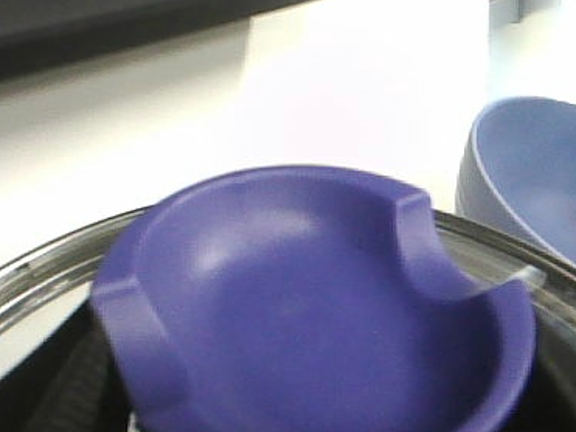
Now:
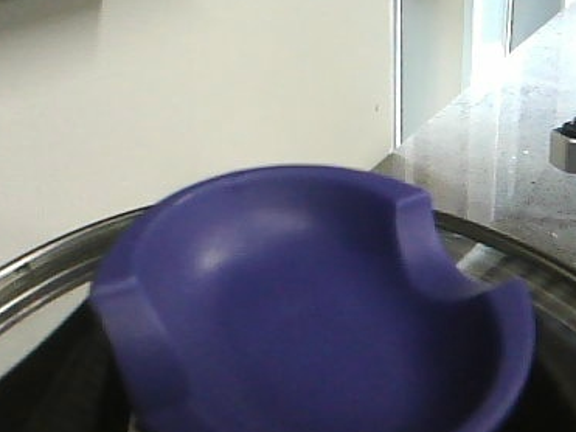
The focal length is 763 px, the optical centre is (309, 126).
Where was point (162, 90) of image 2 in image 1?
[289, 133]
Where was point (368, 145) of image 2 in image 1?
hidden
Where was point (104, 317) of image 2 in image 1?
on the gripper
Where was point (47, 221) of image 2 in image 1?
hidden
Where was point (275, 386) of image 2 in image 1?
moved
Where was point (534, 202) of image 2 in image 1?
out of view
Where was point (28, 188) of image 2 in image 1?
hidden
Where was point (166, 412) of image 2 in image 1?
on the gripper
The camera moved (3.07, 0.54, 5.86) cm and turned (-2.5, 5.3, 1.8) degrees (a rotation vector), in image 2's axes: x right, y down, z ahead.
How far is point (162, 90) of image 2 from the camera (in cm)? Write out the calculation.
Match in image 1: (289, 133)
Lens distortion: small
With the camera's turn undone = (289, 133) rotated by (2.5, -5.3, -1.8) degrees = (218, 101)
Disparity in x = 218 - 162 = 56 px
Pixels from centre = 218 - 309 = -91 px
Depth = (focal length × move right - pixels from centre × move ahead) / disparity = (763 × 3.07 - (-91) × 5.86) / 56 = (2342.41 - (-533.26)) / 56 = 2875.67 / 56 = 51.4 cm
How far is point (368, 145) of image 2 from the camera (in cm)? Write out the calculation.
Match in image 1: hidden, so can't triangulate
Estimated depth ≈ 81.9 cm
